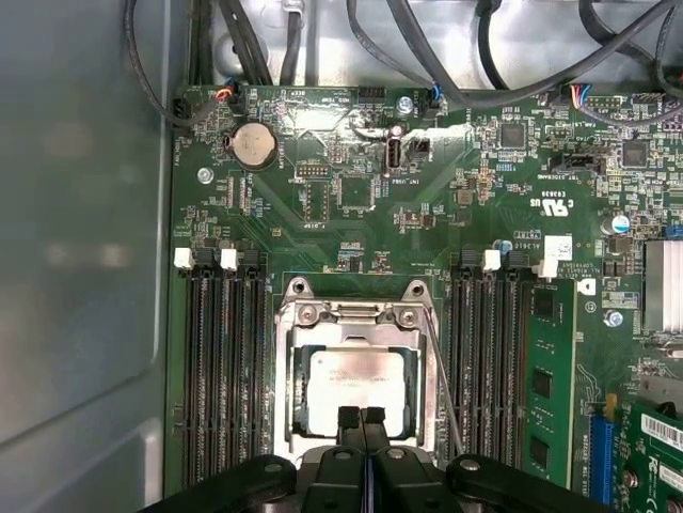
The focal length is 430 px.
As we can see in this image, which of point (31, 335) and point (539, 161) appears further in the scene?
point (539, 161)

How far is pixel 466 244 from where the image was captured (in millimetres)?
200

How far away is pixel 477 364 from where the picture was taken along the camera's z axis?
196 mm

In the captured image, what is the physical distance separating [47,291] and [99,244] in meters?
0.030

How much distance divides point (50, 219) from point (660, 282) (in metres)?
0.239

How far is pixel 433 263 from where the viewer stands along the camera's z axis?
0.200m

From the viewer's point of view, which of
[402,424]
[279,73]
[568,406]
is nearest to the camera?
[568,406]

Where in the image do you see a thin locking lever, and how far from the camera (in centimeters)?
(444,385), 19.6 centimeters

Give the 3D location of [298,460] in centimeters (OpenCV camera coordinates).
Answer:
(-1.8, 9.0, 19.2)

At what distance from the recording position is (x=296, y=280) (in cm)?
19.9

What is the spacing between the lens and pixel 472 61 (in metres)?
0.213

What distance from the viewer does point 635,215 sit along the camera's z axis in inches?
7.81

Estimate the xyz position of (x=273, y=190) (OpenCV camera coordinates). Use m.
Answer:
(-0.031, -0.033, 0.202)

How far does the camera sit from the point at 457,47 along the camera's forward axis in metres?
0.214

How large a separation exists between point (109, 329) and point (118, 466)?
0.189ft

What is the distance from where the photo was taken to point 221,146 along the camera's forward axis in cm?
20.2

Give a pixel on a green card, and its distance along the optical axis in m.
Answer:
(550, 374), 0.176 m

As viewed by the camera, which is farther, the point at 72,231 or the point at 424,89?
the point at 424,89

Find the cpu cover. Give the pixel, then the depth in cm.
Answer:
(352, 314), 19.4 cm

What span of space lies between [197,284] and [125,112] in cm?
7.8
